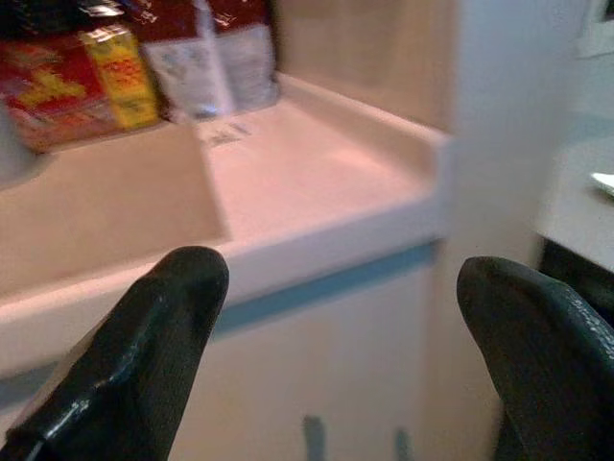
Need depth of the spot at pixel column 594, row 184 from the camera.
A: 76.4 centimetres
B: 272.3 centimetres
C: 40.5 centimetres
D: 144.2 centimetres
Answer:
C
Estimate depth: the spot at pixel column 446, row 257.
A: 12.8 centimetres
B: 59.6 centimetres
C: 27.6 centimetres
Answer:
C
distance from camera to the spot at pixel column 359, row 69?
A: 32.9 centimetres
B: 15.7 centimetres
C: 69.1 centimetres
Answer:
A
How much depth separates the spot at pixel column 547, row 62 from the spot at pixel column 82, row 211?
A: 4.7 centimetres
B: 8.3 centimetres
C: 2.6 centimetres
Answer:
B
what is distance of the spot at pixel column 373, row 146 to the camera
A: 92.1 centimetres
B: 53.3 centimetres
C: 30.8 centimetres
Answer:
C
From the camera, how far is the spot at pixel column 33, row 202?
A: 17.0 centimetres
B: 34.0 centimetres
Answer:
B
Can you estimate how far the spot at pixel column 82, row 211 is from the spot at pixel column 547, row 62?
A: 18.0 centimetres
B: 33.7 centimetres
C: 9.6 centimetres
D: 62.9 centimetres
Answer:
B
